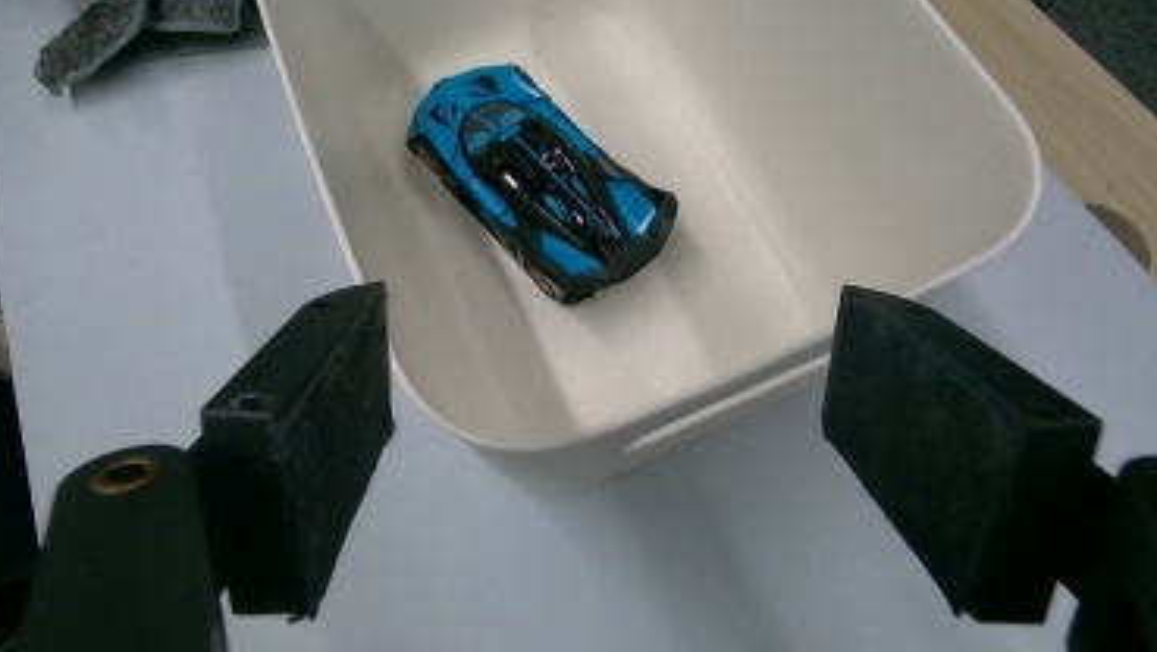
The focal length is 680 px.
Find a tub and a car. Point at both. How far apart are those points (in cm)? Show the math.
Tub: pixel (819, 89), depth ≈ 26.9 cm
Car: pixel (544, 183), depth ≈ 31.3 cm
Difference in the image plane ≈ 11.4 cm
Depth difference = 31.3 - 26.9 = 4.4 cm
Distance = √(difference in the image plane² + depth difference²) = √(11.4² + 4.4²) = 12.2 cm
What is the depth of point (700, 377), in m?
0.312
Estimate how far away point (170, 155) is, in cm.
37.6
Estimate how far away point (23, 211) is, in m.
0.365
